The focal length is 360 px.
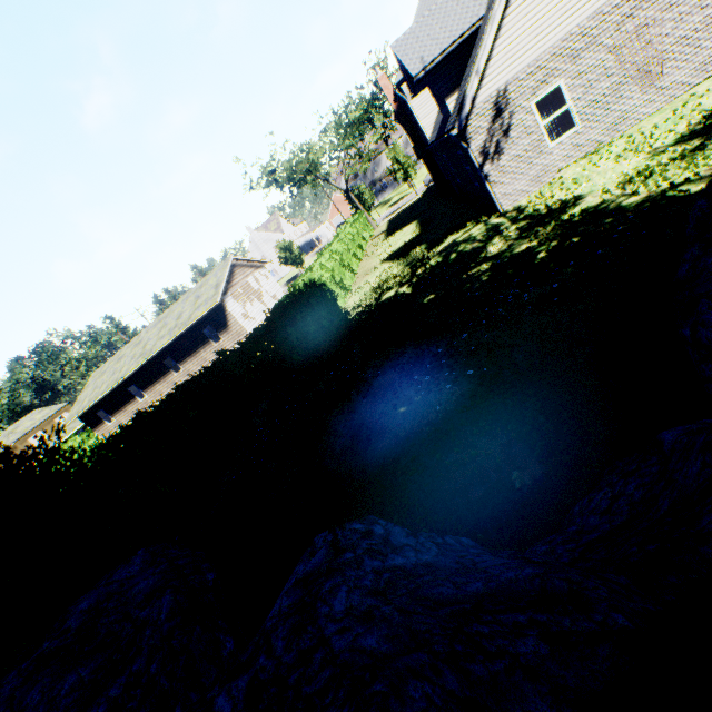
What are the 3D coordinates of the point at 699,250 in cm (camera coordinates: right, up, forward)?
(289, 89, 300)

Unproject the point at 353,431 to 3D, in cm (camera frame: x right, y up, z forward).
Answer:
(-6, -163, 772)

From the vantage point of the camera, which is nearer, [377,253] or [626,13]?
[626,13]

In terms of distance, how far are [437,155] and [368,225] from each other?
56.0ft

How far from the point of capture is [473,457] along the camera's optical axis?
5.03 m

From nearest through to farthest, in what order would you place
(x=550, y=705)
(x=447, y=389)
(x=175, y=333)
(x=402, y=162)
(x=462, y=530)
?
(x=550, y=705) < (x=462, y=530) < (x=447, y=389) < (x=175, y=333) < (x=402, y=162)

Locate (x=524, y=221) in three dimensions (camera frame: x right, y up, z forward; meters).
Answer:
(5.20, 4.14, 10.98)

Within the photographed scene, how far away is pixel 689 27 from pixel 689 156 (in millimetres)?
6164

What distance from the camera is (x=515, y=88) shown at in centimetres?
1141

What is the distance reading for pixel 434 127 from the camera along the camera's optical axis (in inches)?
761

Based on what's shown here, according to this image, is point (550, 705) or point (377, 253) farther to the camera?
point (377, 253)

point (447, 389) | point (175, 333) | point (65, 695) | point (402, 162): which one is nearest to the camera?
point (65, 695)

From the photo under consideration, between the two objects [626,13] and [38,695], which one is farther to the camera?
[626,13]

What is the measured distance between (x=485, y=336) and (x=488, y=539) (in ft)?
13.9

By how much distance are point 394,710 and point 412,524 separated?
389 cm

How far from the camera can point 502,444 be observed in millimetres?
4895

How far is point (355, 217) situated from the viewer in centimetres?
4025

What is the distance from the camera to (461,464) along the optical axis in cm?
507

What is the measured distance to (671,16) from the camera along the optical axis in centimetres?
1030

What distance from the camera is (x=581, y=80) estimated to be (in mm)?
11156

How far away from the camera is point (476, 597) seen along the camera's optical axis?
1516 millimetres

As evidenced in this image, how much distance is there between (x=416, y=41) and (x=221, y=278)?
20.3m

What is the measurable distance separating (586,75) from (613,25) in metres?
1.24
